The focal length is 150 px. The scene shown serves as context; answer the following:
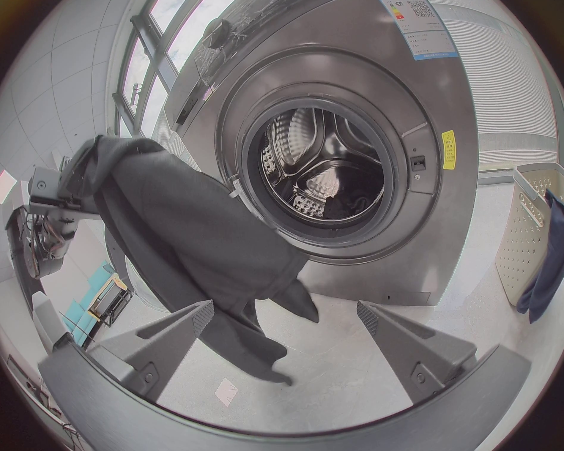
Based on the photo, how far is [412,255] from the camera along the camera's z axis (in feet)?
0.85

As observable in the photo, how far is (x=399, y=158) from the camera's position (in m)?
0.18

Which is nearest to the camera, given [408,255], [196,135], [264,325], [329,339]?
[408,255]

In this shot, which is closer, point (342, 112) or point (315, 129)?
point (342, 112)

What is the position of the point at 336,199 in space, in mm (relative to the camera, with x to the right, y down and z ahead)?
(170, -82, 463)

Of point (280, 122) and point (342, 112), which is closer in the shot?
point (342, 112)

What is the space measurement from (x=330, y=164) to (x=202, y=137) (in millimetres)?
419

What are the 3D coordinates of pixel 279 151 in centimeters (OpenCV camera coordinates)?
(-0.9, -29.7, 58.4)

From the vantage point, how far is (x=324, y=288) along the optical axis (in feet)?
1.74

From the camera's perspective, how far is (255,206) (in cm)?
41.8

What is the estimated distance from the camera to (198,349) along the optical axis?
592mm

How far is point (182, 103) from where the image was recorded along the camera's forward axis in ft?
0.84

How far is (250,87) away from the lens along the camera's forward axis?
0.20 metres

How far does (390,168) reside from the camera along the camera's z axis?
194mm

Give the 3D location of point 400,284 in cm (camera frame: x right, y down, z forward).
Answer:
(31.0, 15.5, 33.0)

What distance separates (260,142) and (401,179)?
0.28 meters

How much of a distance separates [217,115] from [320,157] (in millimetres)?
371

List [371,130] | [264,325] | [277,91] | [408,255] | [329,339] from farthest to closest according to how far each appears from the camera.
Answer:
[264,325]
[329,339]
[408,255]
[277,91]
[371,130]

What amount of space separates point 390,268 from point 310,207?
0.37 metres

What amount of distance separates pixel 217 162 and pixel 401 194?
0.40 meters

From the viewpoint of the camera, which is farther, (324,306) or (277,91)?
(324,306)

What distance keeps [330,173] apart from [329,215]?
0.19m

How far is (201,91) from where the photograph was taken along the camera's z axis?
0.23 meters
